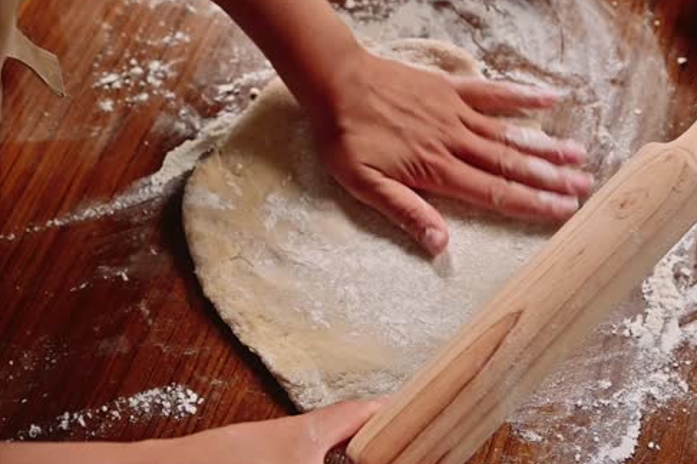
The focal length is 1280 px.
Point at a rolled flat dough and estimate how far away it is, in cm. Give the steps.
Location: (346, 251)
Edge pixels: (200, 281), (626, 152)
Size in pixels = √((626 − 200)² + (281 − 152)²) = 445 px
True size ≈ 26.2 cm
Distance from the camera = focal length × true size / size in pixels = 1280 × 26.2 / 445 = 75.4 cm
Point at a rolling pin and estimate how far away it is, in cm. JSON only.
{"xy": [565, 288], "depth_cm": 61.7}
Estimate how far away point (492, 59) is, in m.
0.846
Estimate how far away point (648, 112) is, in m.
0.819
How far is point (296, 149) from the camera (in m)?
0.792
